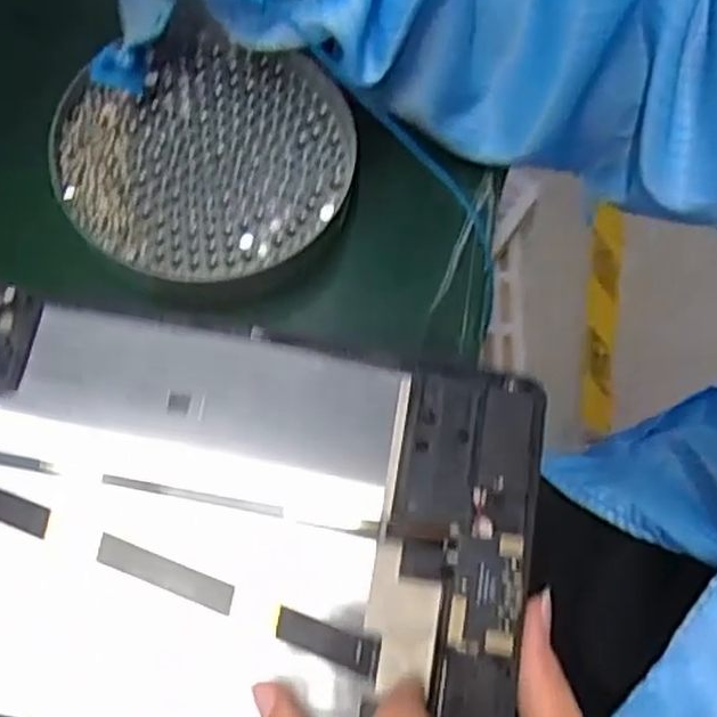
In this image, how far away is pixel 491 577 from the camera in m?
0.257

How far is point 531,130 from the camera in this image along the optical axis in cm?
33.6

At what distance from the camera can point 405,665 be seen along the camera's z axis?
244mm

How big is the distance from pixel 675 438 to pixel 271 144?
0.922 feet

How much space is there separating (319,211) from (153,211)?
6.4 cm

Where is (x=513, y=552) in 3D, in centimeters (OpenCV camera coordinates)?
(4.9, 6.3, 26.0)

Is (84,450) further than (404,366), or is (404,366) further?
(404,366)

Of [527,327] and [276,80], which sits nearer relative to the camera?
[276,80]

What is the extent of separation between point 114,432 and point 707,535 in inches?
10.26

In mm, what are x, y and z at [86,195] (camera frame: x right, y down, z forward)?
(-105, -61, 315)

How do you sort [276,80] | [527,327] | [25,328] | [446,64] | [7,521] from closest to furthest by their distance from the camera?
1. [7,521]
2. [25,328]
3. [446,64]
4. [276,80]
5. [527,327]

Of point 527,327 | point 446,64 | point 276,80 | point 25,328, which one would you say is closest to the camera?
point 25,328

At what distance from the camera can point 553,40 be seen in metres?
0.312

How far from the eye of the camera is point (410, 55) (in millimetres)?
311

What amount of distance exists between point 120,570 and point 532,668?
0.445 feet

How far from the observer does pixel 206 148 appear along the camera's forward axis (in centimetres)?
33.2

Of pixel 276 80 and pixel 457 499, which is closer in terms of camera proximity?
pixel 457 499

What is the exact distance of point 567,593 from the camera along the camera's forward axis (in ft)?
1.555

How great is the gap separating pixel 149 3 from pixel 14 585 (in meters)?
0.205

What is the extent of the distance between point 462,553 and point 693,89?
18.5 cm

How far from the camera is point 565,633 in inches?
18.24

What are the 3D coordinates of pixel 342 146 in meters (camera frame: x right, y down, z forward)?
(-0.008, -0.081, 0.337)

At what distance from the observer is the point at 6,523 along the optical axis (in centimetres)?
24.9
